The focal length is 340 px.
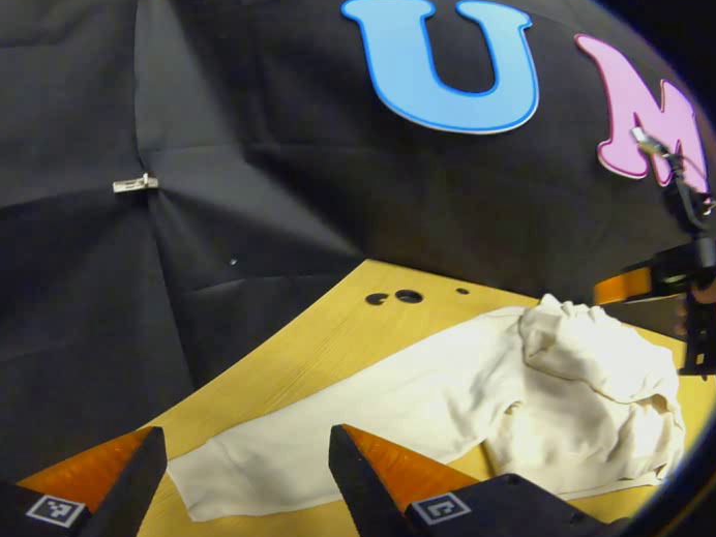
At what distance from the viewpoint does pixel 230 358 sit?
2.370 ft

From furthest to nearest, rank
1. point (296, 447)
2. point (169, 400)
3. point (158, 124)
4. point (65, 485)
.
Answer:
point (169, 400) → point (158, 124) → point (296, 447) → point (65, 485)

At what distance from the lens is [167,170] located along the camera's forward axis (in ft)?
1.841

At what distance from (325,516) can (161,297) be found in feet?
1.935

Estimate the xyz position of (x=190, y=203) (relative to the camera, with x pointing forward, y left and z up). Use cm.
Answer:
(60.1, 33.2, 15.8)

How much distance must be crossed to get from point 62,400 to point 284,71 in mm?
886

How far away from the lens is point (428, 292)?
0.653m

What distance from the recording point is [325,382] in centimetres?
39.0

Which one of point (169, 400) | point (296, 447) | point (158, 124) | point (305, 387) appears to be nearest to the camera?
point (296, 447)

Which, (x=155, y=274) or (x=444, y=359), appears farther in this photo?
(x=155, y=274)

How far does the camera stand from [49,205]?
37.6cm

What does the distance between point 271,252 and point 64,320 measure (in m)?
0.465

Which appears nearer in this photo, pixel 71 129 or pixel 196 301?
pixel 71 129

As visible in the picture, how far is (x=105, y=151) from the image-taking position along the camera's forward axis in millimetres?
454

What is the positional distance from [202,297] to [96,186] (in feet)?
1.155

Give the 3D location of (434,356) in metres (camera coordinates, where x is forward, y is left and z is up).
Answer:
(0.457, -0.116, -0.138)

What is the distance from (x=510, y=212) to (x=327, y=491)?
22.01 inches

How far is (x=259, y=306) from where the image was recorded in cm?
72.4

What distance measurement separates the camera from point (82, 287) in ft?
1.480

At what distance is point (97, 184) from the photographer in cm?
45.5

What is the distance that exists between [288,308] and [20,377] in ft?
2.020

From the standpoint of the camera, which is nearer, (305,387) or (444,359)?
(305,387)

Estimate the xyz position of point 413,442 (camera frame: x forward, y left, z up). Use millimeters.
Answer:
(308, -74, -202)
